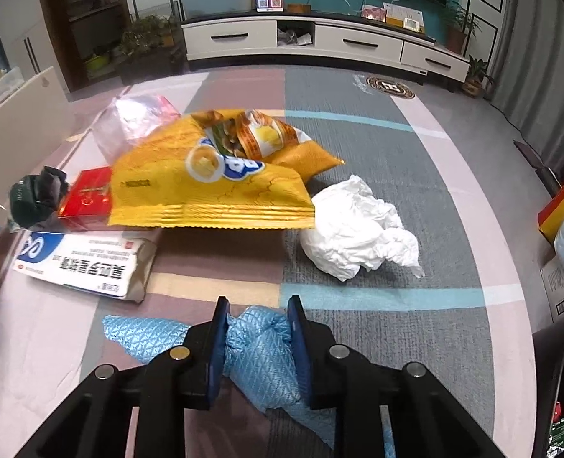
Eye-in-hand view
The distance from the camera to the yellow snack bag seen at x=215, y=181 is 11.1 cm.
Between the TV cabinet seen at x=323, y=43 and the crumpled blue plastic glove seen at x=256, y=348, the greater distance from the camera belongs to the TV cabinet.
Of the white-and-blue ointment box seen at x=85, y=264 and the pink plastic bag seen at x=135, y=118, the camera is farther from the pink plastic bag.
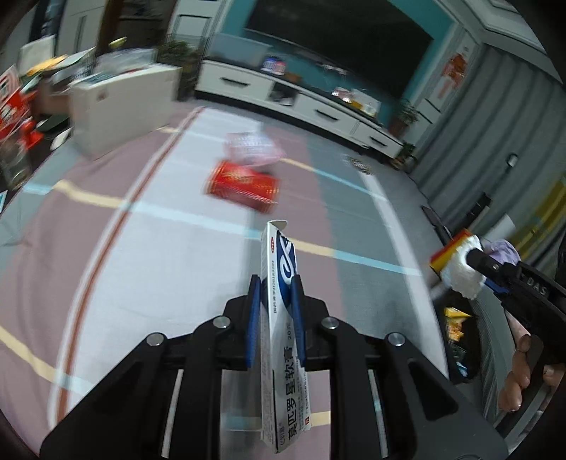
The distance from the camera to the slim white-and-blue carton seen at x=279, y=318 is 9.6 cm.
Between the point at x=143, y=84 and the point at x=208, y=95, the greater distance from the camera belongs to the point at x=208, y=95.
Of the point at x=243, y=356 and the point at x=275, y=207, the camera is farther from the point at x=275, y=207.
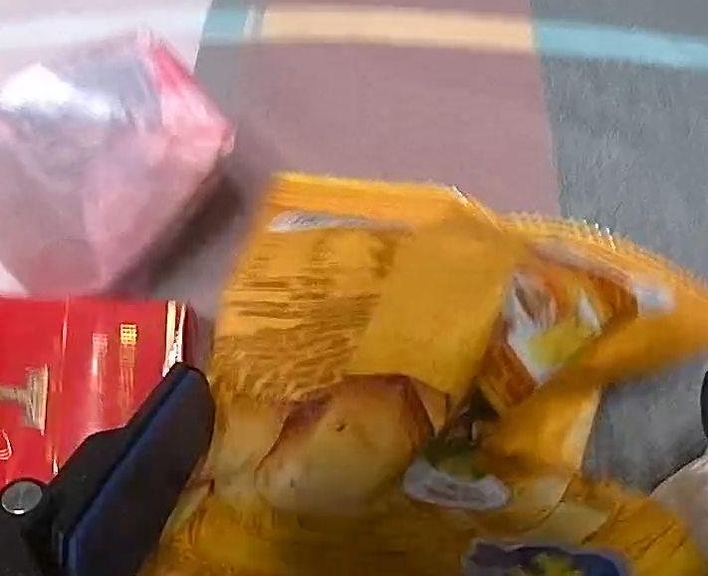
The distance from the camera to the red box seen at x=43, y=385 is 13.9 cm.
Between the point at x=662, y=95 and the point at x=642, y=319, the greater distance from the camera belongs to the point at x=662, y=95.
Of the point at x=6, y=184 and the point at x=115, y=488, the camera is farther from the point at x=6, y=184.
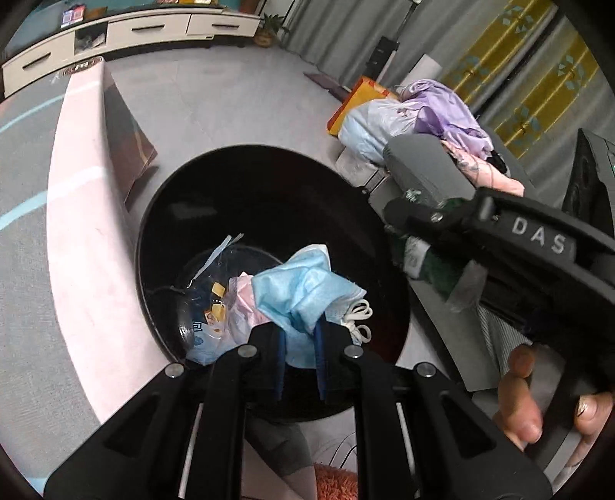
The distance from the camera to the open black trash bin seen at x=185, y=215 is 17.9 cm.
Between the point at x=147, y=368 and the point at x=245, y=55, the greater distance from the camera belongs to the point at x=245, y=55.
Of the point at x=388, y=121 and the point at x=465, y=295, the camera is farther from the point at x=388, y=121.
